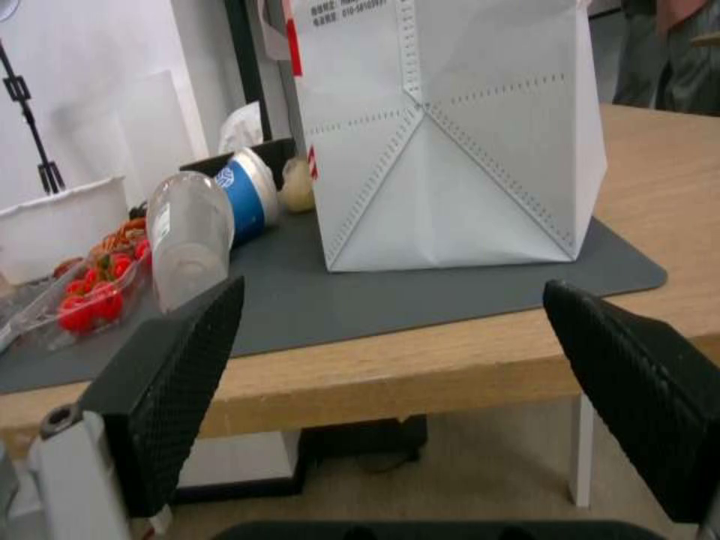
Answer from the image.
Operator: How far is the spot at x=409, y=483 from me, looking through this camera?
A) 107.6 cm
B) 35.0 cm
C) 188.6 cm
D) 61.4 cm
Robot: A
Operator: what is distance of the spot at x=551, y=424 to the camera
A) 439.4 cm
B) 863.8 cm
C) 223.5 cm
D) 113.7 cm
Robot: D
Operator: Measure the spot at x=466, y=301 to the spot at x=8, y=196, straight line.
A) 225.6 cm
B) 736.4 cm
C) 124.9 cm
D) 407.6 cm
Robot: C
Operator: Find the depth of the spot at x=104, y=166.
A) 143.7 cm
B) 89.6 cm
Robot: B
Operator: Is the spot at x=8, y=196 nearer the camera than the spot at x=677, y=191, or is it the reverse?
A) the spot at x=8, y=196
B) the spot at x=677, y=191
Robot: B
